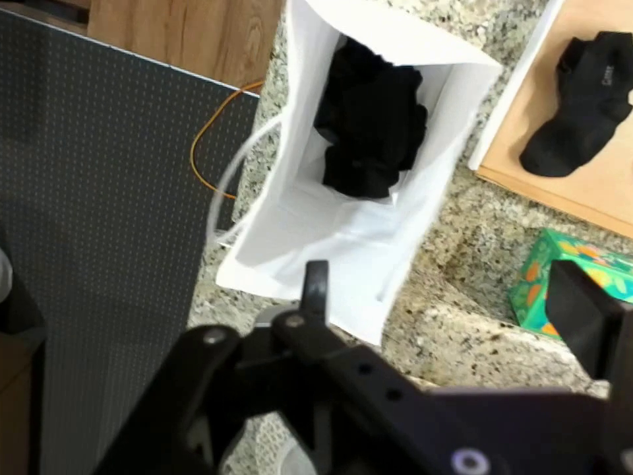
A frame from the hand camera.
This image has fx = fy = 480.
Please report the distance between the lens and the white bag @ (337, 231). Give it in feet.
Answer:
1.8
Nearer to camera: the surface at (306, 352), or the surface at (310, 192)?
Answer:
surface at (306, 352)
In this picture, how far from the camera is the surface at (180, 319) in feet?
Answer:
6.1
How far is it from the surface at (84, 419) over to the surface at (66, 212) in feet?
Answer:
3.2
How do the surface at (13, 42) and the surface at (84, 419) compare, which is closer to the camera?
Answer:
surface at (13, 42)
